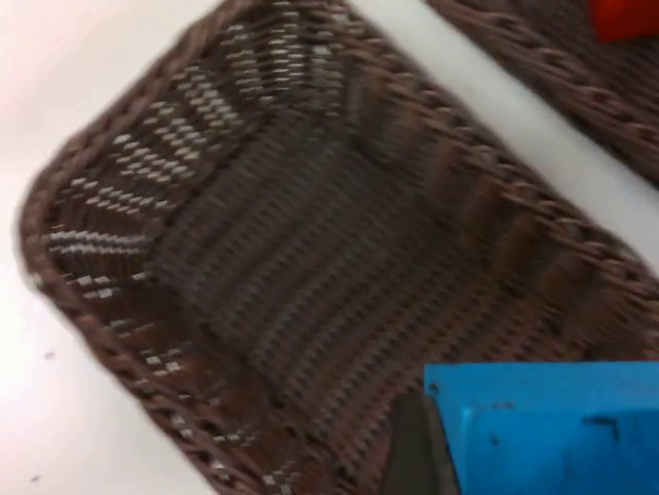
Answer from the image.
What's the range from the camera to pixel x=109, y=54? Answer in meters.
0.359 m
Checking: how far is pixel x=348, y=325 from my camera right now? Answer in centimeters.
31.5 cm
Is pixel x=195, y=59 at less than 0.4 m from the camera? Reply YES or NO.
YES
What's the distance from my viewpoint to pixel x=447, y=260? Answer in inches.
12.5 in
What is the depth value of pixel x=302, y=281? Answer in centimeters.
32.0 cm
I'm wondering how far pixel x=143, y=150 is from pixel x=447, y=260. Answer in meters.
0.157 m
